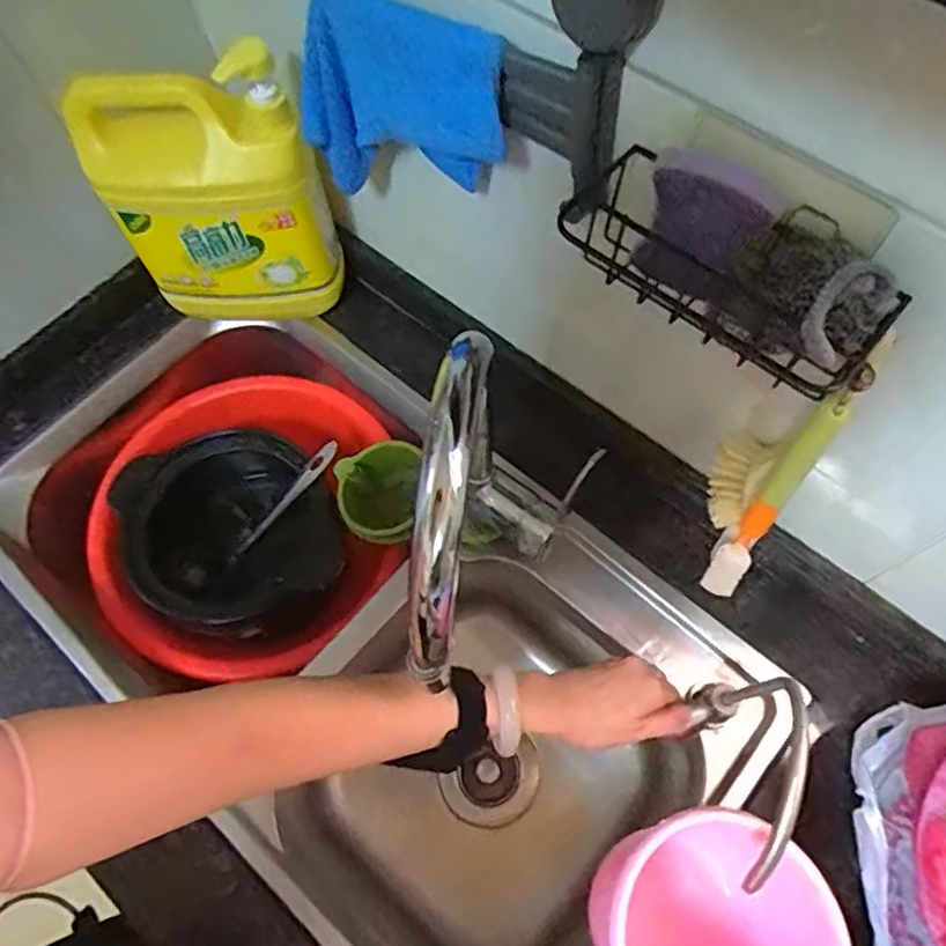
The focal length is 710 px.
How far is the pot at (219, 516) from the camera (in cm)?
81.7
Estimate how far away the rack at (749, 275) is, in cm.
43.3
